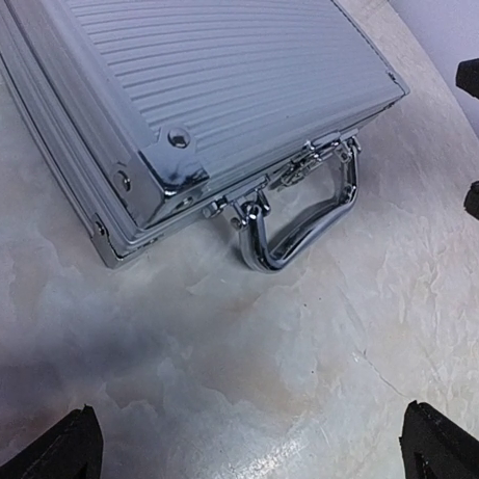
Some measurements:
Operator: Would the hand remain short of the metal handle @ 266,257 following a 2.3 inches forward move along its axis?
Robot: yes
